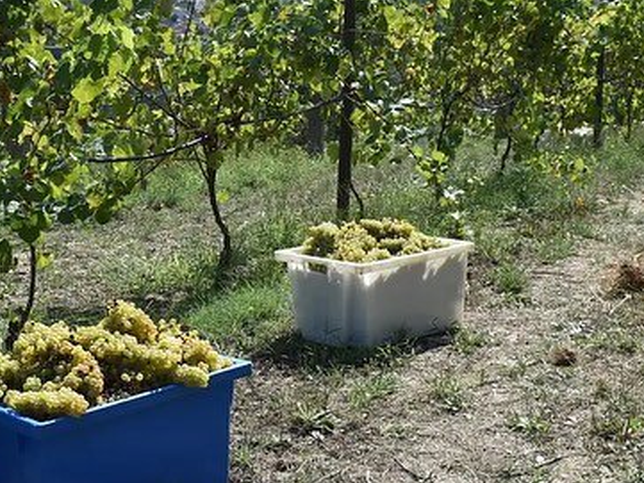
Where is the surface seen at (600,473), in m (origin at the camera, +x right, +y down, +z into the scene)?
(0.91, 0.76, 4.29)

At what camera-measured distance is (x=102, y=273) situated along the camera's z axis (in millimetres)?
7524

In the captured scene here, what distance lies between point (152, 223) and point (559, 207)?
2939 millimetres

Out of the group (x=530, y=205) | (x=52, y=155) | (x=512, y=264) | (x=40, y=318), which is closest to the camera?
(x=52, y=155)

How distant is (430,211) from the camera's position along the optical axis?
344 inches

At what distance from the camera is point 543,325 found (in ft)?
20.3

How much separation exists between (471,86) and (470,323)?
4.35 m

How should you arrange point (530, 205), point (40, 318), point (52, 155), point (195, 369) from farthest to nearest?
1. point (530, 205)
2. point (40, 318)
3. point (52, 155)
4. point (195, 369)

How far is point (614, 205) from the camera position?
9758 millimetres

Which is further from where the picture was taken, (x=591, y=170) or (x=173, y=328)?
(x=591, y=170)

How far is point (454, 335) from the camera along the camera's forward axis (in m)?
6.05

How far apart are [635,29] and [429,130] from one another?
27.1 feet

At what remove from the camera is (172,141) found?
7344 mm

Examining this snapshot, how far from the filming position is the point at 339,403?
16.5 feet

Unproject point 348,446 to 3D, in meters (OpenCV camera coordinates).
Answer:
(0.09, 0.73, 4.59)

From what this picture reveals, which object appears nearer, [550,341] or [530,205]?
[550,341]

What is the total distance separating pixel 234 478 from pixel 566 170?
5600 mm

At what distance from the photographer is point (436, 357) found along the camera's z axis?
572cm

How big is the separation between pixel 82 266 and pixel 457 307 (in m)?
2.69

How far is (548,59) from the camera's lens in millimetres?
10547

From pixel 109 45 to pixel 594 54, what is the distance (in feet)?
27.7

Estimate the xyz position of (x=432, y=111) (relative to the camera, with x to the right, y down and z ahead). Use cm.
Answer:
(88, -104, 1010)
